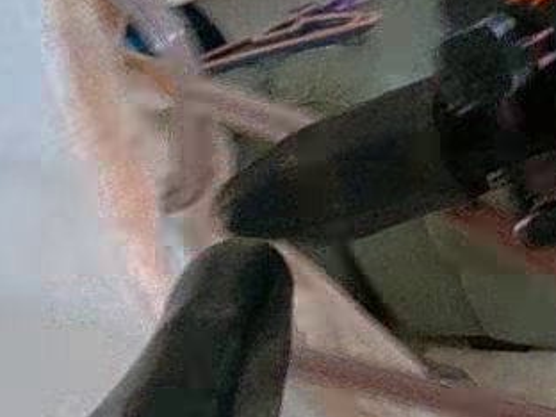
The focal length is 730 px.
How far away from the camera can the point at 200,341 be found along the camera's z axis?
7.4 centimetres

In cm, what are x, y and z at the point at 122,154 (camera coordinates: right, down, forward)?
(-4.3, -1.5, 21.2)

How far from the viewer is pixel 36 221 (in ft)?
0.775

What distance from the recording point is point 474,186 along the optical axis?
161 millimetres

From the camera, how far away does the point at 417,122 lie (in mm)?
156

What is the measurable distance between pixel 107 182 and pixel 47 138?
23 millimetres

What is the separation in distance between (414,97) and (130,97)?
8.6 cm

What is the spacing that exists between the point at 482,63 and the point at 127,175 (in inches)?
4.50

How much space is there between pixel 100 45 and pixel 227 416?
0.161 meters

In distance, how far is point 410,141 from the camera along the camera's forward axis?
15.8cm

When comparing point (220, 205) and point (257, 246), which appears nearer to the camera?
point (257, 246)

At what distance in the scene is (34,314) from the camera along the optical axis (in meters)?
0.255

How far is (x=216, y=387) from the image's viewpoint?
6.7 centimetres

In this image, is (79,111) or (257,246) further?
(79,111)

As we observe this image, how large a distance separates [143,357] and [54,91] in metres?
0.156

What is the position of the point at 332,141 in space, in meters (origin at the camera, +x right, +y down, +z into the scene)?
(0.013, -0.016, 0.175)

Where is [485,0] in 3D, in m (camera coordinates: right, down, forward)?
(0.044, -0.044, 0.149)

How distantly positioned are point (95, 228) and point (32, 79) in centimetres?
4.6

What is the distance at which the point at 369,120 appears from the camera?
16.8 cm

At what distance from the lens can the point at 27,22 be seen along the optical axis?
0.214 m
